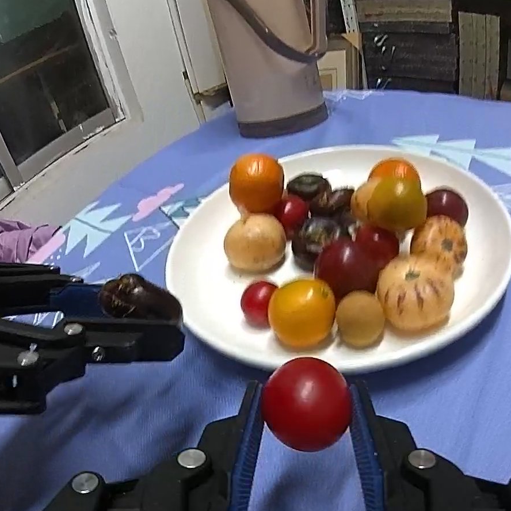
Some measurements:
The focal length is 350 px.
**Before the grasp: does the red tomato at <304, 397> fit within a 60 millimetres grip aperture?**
Yes.

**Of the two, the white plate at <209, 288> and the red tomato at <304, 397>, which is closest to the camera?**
The red tomato.

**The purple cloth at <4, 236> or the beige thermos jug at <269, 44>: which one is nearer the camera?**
The beige thermos jug.

